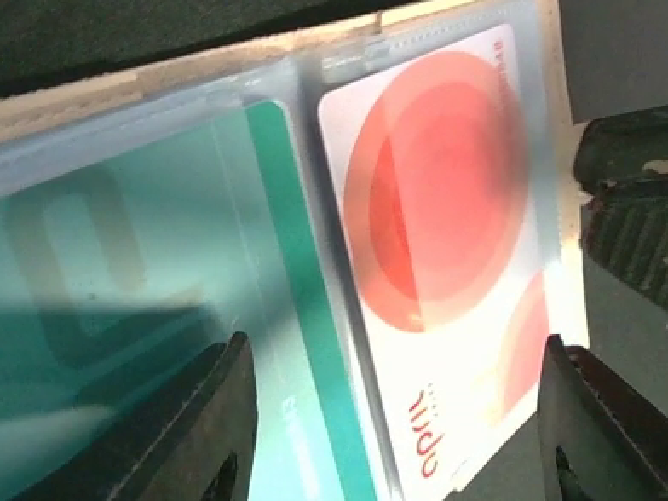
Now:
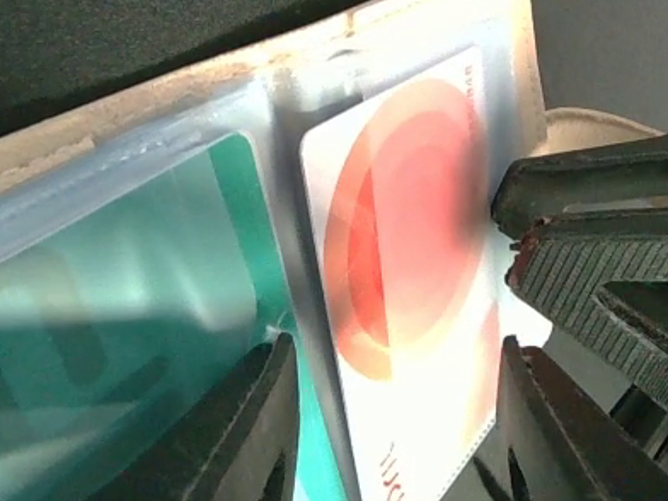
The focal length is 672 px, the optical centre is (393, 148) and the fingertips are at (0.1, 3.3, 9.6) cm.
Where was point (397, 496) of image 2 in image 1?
[429, 443]
